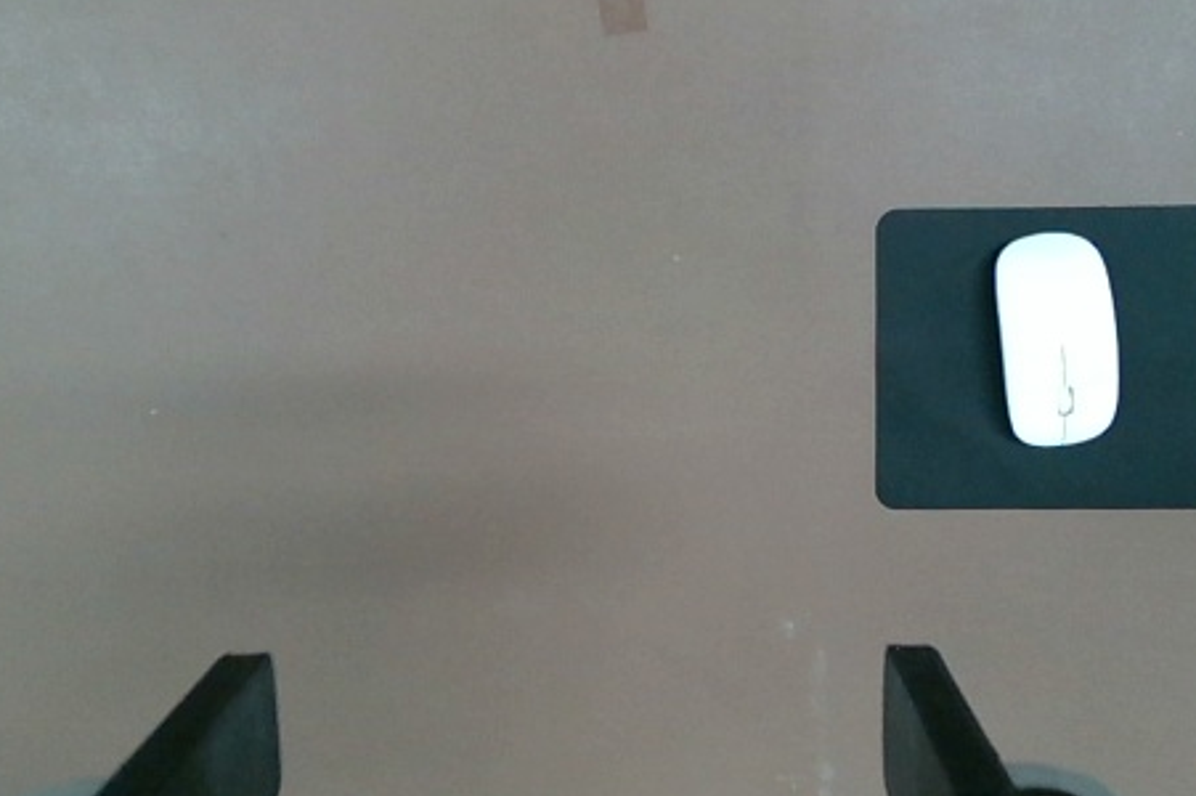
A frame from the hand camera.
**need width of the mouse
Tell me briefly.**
Best guess: 5.9 centimeters.

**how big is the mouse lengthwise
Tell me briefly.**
I'd put the mouse at 11.2 centimeters.

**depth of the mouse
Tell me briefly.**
The mouse sits about 52.9 centimeters away.

